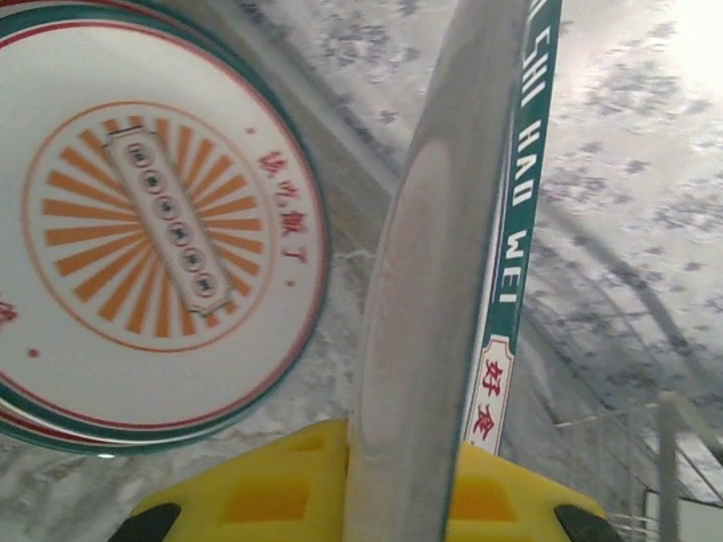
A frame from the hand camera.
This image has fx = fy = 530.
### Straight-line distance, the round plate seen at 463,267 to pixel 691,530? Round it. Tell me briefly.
Approximately 59 cm.

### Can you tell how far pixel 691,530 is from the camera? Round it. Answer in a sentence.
I'd say 50 cm.

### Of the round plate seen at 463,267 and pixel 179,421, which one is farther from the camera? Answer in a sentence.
My answer is pixel 179,421.

